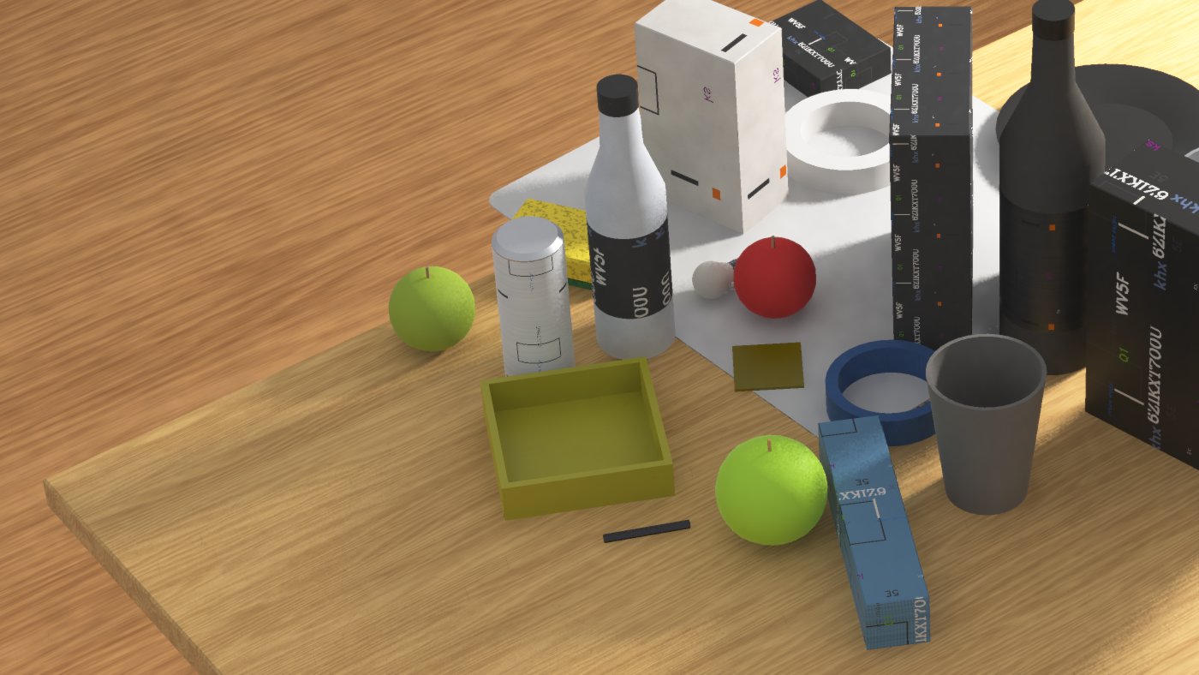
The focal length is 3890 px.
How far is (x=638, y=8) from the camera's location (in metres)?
4.943

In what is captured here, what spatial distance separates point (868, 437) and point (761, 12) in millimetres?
2197

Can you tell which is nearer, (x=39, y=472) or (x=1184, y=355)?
(x=1184, y=355)

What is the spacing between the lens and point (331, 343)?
4.450 meters

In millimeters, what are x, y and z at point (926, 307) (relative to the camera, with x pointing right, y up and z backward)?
(241, 22, -2868)

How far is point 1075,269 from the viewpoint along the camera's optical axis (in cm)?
282.2

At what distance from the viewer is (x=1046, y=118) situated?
2.756 metres

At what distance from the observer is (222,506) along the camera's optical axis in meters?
2.828

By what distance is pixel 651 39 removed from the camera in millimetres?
2987

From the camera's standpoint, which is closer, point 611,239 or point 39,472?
point 611,239

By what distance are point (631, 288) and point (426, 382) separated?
0.175m

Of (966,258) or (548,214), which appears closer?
(966,258)

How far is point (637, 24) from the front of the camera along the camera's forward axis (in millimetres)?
2988

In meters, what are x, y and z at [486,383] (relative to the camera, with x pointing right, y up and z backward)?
(-0.084, -0.034, -2.871)

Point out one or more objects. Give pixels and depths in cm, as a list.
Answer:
- tray (576, 439): 285.7 cm
- bulb (713, 278): 295.9 cm

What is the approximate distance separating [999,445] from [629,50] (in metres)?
2.214

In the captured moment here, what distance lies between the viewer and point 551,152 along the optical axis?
4713mm

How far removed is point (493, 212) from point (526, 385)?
1.761m
